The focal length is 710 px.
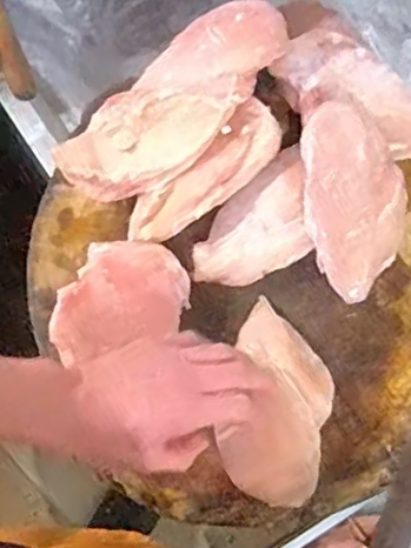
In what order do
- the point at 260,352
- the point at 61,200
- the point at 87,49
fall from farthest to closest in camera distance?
the point at 87,49 → the point at 61,200 → the point at 260,352

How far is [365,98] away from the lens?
65.6cm

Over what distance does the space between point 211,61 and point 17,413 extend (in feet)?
1.159

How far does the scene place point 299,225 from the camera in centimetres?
61.0

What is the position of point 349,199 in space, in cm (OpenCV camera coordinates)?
(12.1, -6.1, 59.5)

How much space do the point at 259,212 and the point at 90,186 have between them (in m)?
0.153

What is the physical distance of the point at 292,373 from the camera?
0.566 meters

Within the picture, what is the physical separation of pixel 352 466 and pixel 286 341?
0.117m

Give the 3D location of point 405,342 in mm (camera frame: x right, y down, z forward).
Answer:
(173, 60, 598)

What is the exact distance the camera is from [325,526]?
47.99 inches

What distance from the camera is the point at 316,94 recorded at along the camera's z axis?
64.0 cm

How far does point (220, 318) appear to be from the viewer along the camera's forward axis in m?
0.629

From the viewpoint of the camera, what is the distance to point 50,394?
1.604ft

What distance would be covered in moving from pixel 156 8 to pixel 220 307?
48.7 cm

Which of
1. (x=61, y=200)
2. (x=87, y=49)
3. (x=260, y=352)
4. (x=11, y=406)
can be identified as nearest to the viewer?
(x=11, y=406)

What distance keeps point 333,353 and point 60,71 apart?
479 millimetres

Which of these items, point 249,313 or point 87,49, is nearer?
point 249,313

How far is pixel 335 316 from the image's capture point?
2.032ft

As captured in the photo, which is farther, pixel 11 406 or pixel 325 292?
pixel 325 292

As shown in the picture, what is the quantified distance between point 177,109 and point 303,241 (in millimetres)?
157

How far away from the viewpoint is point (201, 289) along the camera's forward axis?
636mm

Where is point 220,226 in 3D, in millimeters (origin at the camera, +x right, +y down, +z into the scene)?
(15, -42, 648)

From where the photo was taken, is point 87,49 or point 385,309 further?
point 87,49
